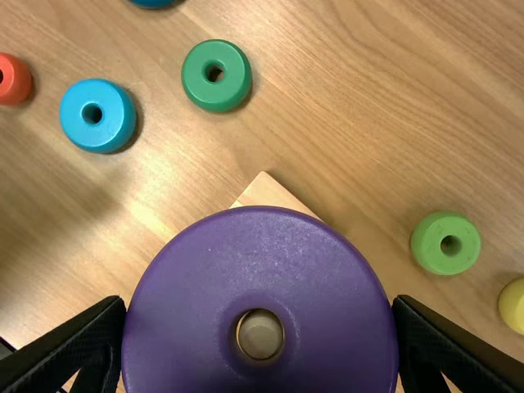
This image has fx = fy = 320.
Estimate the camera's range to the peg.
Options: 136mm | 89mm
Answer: 89mm
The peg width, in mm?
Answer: 13mm
